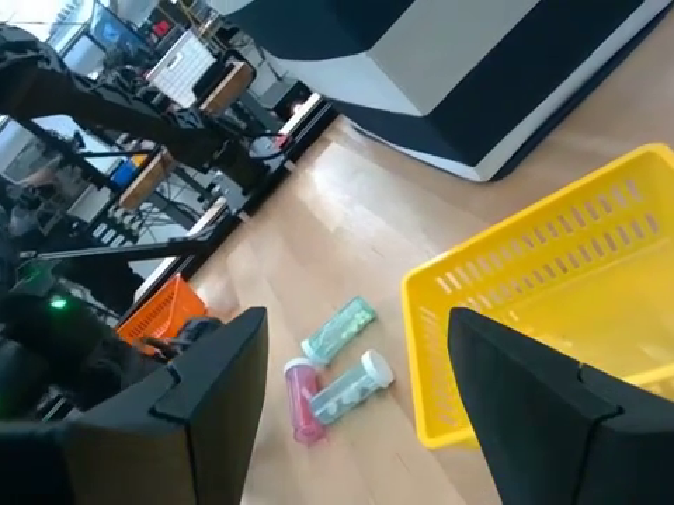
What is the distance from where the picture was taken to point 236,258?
2.117 feet

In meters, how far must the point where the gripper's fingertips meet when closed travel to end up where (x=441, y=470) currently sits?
0.191

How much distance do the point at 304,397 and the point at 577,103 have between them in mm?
311

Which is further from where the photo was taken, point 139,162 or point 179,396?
point 139,162

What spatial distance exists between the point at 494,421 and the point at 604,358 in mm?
188

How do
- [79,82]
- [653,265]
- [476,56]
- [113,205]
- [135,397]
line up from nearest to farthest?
1. [135,397]
2. [653,265]
3. [476,56]
4. [79,82]
5. [113,205]

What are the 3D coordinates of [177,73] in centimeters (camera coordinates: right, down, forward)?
(-74.5, -83.5, 208.9)

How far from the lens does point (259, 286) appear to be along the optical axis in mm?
550

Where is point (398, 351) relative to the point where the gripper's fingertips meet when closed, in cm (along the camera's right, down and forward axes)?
(3.8, 5.5, 22.7)

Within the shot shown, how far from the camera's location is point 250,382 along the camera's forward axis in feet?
0.285

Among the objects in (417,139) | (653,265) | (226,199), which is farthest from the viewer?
(226,199)

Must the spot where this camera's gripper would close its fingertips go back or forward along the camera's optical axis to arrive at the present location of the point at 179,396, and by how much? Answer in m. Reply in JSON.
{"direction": "back", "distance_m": 0.046}

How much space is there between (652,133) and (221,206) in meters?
0.624

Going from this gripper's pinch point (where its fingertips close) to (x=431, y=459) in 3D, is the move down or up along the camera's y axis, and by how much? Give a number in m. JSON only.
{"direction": "down", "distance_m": 0.103}

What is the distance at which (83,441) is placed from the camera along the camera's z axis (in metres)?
0.036

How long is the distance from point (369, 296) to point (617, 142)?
21.4 cm

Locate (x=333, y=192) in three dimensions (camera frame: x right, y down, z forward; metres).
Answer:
(-0.005, -0.073, 0.563)

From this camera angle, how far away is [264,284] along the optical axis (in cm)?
54.1

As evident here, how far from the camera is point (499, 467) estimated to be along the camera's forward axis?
85 mm

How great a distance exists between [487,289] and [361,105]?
0.723ft

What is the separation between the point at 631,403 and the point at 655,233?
0.758 feet

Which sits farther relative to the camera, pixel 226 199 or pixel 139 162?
pixel 139 162

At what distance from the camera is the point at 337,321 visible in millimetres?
374

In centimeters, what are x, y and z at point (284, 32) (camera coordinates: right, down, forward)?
(-4.0, -16.7, 34.4)

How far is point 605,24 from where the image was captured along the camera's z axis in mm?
335

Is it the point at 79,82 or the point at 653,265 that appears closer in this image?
the point at 653,265

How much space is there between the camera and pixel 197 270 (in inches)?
28.76
